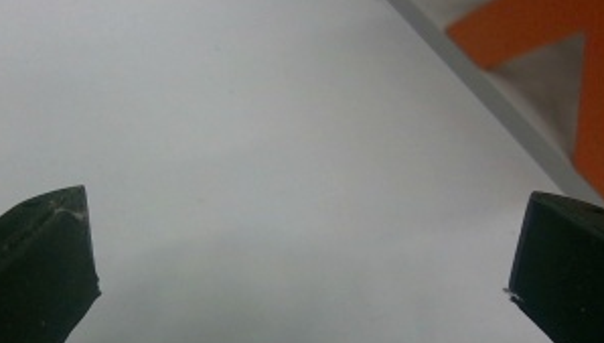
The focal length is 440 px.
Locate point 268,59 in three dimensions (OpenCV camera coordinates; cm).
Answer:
(-2.0, -6.3, 25.3)

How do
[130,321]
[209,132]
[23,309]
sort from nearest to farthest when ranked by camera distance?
[23,309] < [130,321] < [209,132]

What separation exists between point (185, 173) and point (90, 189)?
0.136ft

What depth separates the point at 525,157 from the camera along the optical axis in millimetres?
227

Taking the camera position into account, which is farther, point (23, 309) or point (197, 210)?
point (197, 210)

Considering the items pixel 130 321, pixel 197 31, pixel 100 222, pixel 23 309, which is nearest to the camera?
pixel 23 309

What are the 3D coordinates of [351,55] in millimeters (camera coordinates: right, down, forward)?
(28, -67, 263)

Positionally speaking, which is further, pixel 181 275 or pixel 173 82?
pixel 173 82

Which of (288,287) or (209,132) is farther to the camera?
(209,132)

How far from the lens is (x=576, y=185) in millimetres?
209

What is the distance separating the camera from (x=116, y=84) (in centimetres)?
22.6

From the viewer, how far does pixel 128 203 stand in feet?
0.59

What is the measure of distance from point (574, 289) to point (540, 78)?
19.8 centimetres

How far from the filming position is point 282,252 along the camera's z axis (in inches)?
6.96

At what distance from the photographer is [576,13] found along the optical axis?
0.20m

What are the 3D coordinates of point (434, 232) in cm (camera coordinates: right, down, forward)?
(5.6, 2.6, 19.3)

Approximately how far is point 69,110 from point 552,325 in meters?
0.21

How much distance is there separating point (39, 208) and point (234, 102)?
158 mm

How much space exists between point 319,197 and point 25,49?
18.5cm

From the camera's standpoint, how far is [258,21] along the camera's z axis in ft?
0.90

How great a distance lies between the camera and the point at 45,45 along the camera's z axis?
239 millimetres

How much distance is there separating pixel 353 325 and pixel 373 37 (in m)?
0.18

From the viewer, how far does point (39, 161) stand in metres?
0.19
